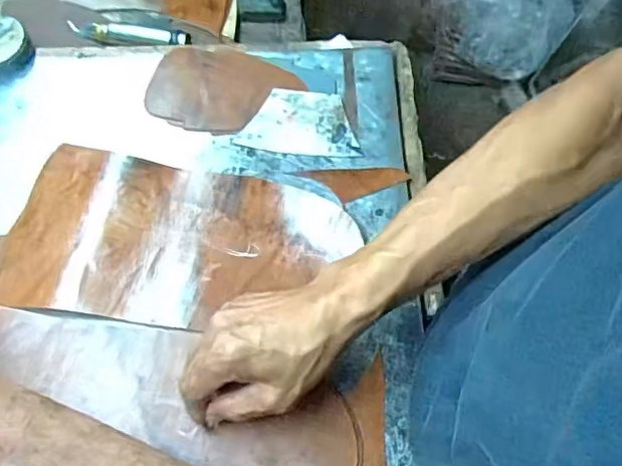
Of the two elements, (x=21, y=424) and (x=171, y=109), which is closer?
(x=21, y=424)

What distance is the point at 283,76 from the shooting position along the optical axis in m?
0.590

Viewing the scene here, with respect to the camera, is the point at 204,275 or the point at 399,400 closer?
the point at 399,400

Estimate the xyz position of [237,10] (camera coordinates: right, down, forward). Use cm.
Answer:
(-8.6, -26.2, 67.5)

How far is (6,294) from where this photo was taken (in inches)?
18.36

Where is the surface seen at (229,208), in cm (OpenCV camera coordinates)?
(-7.3, -2.2, 51.7)

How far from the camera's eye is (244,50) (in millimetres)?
617

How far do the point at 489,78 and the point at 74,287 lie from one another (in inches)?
61.18

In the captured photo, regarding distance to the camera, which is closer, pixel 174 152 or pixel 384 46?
pixel 174 152

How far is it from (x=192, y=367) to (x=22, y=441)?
10.8 centimetres

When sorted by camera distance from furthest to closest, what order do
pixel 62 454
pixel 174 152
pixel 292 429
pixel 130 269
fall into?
pixel 174 152, pixel 130 269, pixel 292 429, pixel 62 454

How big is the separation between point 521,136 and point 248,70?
32.2cm

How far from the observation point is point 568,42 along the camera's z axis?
1.644 meters

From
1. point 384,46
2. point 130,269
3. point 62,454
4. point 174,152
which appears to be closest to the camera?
point 62,454

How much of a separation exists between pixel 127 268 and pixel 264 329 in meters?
0.172

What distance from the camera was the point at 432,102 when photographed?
1.854m

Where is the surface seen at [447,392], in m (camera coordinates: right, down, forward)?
(0.083, 0.097, 0.349)

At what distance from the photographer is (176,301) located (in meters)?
0.473

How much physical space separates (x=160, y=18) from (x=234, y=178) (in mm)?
271

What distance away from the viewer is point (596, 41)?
1.665 metres

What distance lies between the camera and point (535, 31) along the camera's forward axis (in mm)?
1611

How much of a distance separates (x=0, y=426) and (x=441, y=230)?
29.5 centimetres

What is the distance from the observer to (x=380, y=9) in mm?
1742
